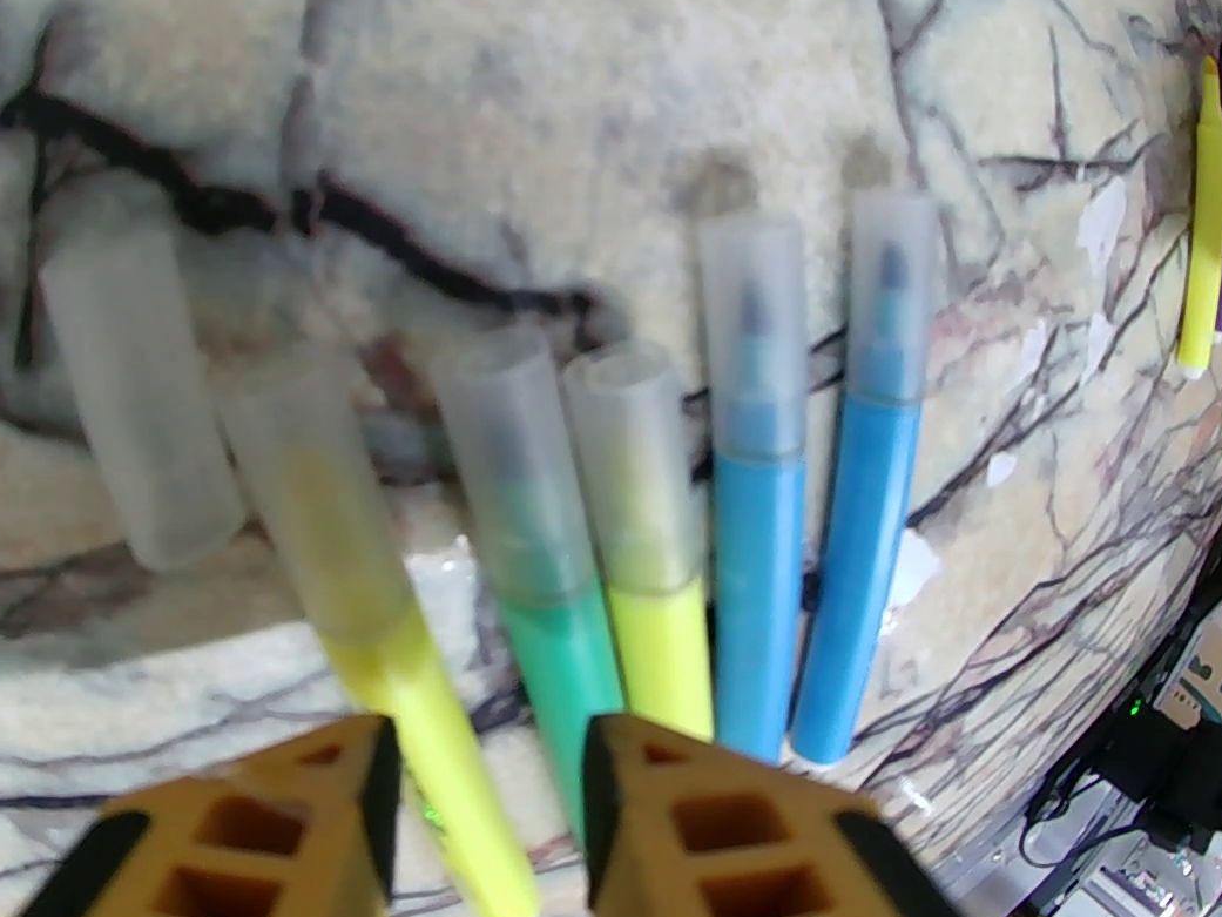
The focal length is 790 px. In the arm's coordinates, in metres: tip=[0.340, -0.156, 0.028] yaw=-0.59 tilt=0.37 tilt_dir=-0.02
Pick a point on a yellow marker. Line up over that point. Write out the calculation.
Yellow marker: at (423, 708)
Where the gripper would land: (428, 669)
Offset right in the image ≈ -0.001 m
Offset up in the image ≈ -0.007 m
Image right, in the arm's axes = (cos(yaw), sin(yaw)) = (cos(-0.59), sin(-0.59)) = (0.831, -0.556)
Image up, in the arm's axes = (-sin(yaw), cos(yaw)) = (0.556, 0.831)
Move = offset right * image right + offset up * image up = -0.001 * (0.831, -0.556) + (-0.007) * (0.556, 0.831) = (-0.005, -0.005) m
New position = tip + move = (0.340, -0.156) + (-0.005, -0.005) = (0.335, -0.161) m
Length of the move = sqrt((-0.005)^2 + (-0.005)^2) = 0.007 m
Lined up to begin with (within 0.02 m)? 0.007 < 0.02, so yes
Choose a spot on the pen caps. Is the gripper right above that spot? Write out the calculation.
Pen caps: at (751, 332)
Where the gripper would land: (428, 669)
Offset right in the image ≈ 0.050 m
Offset up in the image ≈ 0.043 m
Image right, in the arm's axes = (cos(yaw), sin(yaw)) = (cos(-0.59), sin(-0.59)) = (0.831, -0.556)
Image up, in the arm's axes = (-sin(yaw), cos(yaw)) = (0.556, 0.831)
Move = offset right * image right + offset up * image up = 0.050 * (0.831, -0.556) + 0.043 * (0.556, 0.831) = (0.065, 0.008) m
New position = tip + move = (0.340, -0.156) + (0.065, 0.008) = (0.405, -0.148) m
Length of the move = sqrt(0.065^2 + 0.008^2) = 0.065 m
Lined up (within 0.02 m)? 0.065 >= 0.02, so no
